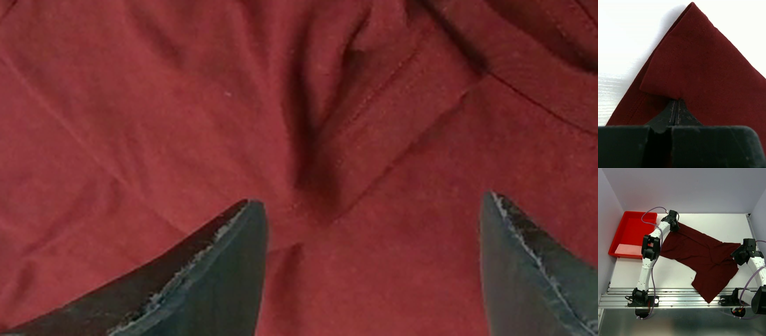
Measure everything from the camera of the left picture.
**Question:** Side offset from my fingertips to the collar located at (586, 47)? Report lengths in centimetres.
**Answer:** right by 6.0 cm

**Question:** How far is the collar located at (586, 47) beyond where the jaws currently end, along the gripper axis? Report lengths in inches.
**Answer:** 2.5 in

